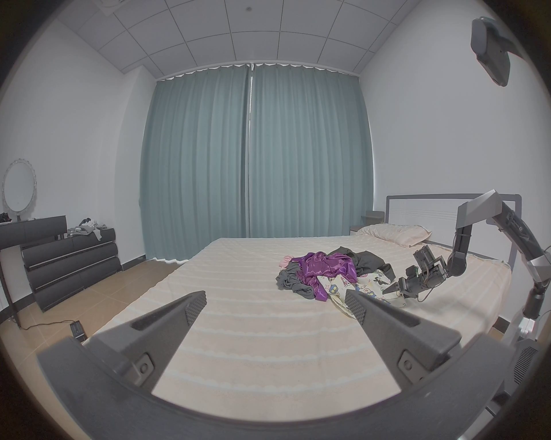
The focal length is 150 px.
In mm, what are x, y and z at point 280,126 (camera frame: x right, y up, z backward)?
(68, 1189, -1692)

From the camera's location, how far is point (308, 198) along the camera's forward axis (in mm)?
1813

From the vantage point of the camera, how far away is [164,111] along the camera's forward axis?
1555 mm

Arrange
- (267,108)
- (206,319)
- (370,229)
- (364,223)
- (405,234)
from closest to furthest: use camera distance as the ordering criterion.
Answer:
(206,319) < (405,234) < (370,229) < (267,108) < (364,223)

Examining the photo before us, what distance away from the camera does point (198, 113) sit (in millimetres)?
1603

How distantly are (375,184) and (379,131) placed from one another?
0.740m

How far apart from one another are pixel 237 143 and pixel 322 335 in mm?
1939

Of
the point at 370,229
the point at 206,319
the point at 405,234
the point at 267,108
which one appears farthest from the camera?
the point at 267,108

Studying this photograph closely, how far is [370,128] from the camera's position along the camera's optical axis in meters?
1.716

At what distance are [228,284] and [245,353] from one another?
0.365m

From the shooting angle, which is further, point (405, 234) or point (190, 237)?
point (190, 237)

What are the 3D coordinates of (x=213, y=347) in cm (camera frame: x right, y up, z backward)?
(-14.7, -30.7, -27.4)

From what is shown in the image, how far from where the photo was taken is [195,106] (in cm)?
158.4

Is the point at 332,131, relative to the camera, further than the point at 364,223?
No

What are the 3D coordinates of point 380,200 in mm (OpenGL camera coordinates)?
(1411, 259, -1726)

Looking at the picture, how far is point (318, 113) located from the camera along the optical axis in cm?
169.2

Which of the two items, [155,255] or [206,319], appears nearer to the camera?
[206,319]

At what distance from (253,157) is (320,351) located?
183.6 cm

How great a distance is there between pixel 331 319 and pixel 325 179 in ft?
5.588

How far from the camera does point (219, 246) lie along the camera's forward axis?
3.909ft

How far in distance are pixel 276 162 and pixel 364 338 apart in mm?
1784

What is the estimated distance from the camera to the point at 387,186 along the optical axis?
1.577m

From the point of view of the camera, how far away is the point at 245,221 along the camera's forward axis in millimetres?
1769
